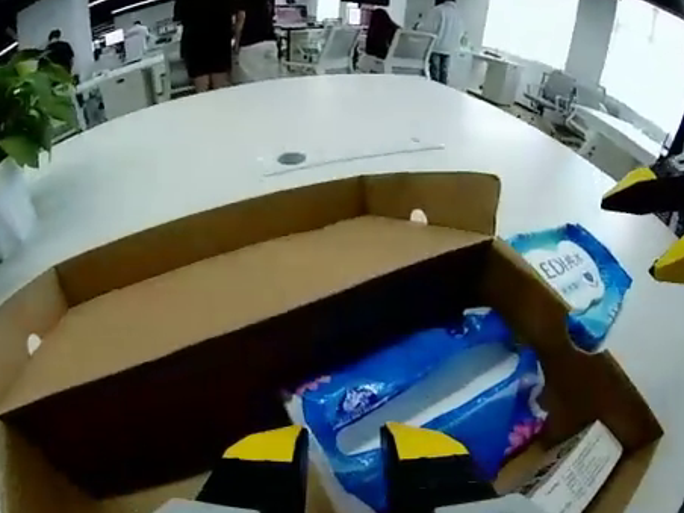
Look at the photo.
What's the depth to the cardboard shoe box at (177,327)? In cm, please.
~12.8 centimetres

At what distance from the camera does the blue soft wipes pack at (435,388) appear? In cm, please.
~13.8 centimetres

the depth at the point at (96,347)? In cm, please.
~12.1 centimetres

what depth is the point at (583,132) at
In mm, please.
~2449 millimetres

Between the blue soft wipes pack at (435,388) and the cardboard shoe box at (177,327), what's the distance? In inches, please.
~4.8 inches

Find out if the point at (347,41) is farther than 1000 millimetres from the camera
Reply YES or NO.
YES

